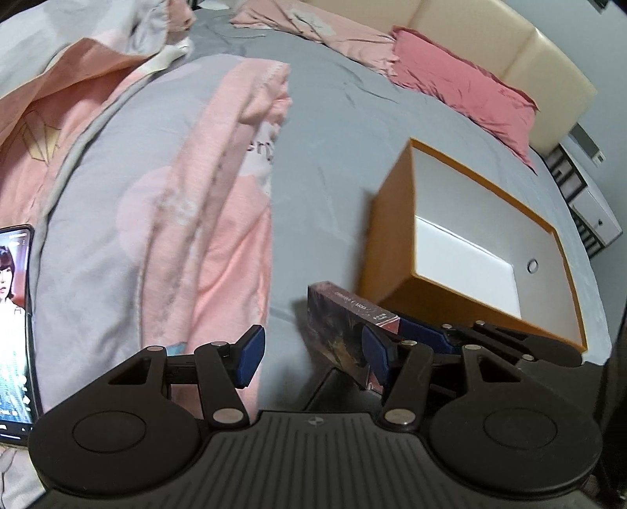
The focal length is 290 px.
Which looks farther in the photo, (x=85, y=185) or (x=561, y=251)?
(x=561, y=251)

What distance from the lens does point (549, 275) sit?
330 millimetres

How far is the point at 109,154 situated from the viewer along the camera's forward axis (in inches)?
6.19

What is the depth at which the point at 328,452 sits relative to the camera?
5.0cm

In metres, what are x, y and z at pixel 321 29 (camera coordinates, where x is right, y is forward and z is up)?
(0.026, 0.788, 0.815)

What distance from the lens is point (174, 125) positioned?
179 millimetres

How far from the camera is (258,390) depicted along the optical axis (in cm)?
23.7

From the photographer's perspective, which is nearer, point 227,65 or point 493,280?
point 227,65

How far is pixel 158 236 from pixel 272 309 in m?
0.14

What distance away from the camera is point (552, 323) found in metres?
0.29

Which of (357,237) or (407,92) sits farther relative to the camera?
(407,92)

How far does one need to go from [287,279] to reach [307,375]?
3.93 inches

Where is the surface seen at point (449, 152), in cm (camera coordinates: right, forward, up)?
(31.6, 60.1, 25.4)

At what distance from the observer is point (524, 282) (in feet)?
1.26

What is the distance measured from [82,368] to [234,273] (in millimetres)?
157

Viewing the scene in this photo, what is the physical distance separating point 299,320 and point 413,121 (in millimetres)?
586

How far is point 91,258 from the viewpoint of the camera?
0.14m
